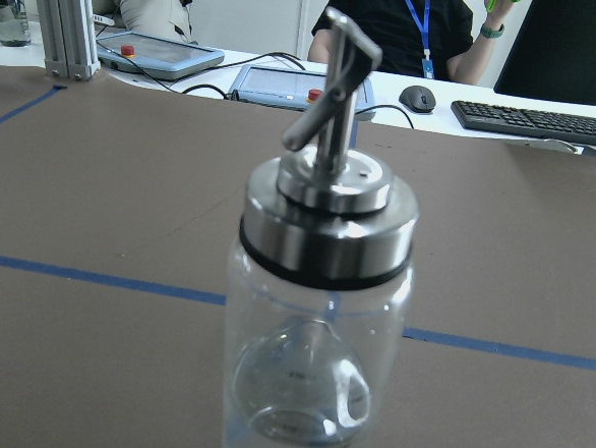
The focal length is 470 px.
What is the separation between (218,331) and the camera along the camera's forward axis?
0.31 meters

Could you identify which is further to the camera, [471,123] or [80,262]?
[471,123]

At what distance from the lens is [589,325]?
0.35 metres

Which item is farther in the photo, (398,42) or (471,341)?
(398,42)

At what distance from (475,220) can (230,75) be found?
0.80m

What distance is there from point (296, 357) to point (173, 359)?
0.557ft

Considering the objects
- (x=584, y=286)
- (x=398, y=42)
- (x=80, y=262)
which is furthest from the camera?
(x=398, y=42)

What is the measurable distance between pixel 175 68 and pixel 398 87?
1.783 ft

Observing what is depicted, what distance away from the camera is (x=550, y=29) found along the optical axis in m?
0.67

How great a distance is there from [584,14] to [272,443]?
0.74m

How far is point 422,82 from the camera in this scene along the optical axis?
4.095 feet

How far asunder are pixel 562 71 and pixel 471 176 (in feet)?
1.00

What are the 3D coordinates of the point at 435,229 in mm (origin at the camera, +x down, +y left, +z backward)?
(5, -130, -445)

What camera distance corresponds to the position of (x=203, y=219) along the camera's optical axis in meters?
0.41

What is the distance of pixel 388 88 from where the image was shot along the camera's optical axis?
1167 mm

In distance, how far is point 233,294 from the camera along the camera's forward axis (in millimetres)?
145

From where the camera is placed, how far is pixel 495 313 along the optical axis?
1.161ft

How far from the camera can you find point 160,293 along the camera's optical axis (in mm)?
330

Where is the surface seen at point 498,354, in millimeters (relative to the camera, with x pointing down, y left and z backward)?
(89, -136, -319)

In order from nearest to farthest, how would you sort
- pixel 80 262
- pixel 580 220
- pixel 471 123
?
1. pixel 80 262
2. pixel 580 220
3. pixel 471 123

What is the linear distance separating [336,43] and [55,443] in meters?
0.23

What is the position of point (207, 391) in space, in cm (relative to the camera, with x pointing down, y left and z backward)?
(9.6, 5.1, -26.8)

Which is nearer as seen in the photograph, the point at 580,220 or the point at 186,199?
the point at 186,199
